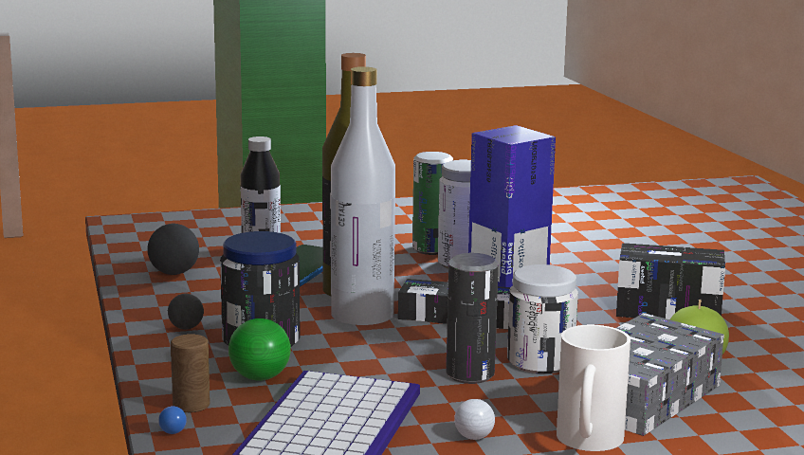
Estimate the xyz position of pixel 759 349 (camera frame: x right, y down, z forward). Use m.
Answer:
(0.412, 0.140, 1.672)

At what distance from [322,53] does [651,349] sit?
138.9cm

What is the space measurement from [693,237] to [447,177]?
410 millimetres

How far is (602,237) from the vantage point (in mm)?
2068

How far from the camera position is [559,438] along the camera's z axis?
1.435m

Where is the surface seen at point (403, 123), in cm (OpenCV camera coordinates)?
(0.6, -41.1, 575.0)

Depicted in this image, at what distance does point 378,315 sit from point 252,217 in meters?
0.302

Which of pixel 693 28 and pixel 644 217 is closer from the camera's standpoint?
pixel 644 217

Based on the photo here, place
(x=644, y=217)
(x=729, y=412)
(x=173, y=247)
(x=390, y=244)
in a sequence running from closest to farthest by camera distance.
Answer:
(x=729, y=412)
(x=390, y=244)
(x=173, y=247)
(x=644, y=217)

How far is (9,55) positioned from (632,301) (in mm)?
2815

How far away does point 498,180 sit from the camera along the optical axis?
1.734 metres

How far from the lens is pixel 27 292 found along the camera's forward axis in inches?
151.48

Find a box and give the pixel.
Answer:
(668,280)

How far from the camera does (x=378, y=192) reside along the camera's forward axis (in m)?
1.684

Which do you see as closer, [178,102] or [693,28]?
[693,28]

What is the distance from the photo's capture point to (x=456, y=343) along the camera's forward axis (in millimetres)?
1554

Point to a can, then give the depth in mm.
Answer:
[471, 318], 1539 mm

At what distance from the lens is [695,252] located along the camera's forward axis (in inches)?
69.69

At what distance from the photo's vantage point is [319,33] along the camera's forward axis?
2.741 metres
